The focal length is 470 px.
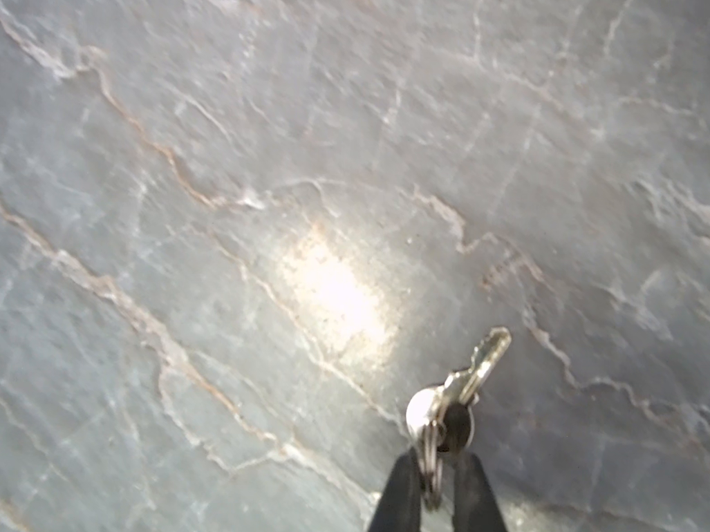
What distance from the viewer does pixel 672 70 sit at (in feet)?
0.24

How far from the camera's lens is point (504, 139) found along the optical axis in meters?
0.09

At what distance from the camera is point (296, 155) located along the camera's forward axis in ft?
0.33

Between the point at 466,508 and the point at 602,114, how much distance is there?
0.227 feet

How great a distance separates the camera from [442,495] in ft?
0.35

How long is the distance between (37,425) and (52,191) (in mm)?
58

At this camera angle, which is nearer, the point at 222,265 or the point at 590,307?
the point at 590,307

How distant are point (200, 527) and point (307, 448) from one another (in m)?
0.04

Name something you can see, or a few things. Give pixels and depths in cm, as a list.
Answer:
- grey veined stone desk [123,141]: 11.4 cm
- small silver key [481,362]: 9.7 cm

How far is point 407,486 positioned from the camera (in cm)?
8.5

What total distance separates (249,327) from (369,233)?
36mm

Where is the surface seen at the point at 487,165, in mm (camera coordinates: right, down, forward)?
(27, -19, 87)

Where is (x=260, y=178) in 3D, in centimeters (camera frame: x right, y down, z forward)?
(-1.9, -1.8, 10.4)

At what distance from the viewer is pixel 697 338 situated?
8.1 cm

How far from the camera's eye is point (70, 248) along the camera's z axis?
125 millimetres

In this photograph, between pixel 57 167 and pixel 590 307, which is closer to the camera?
pixel 590 307

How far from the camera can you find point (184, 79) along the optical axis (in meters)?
0.10
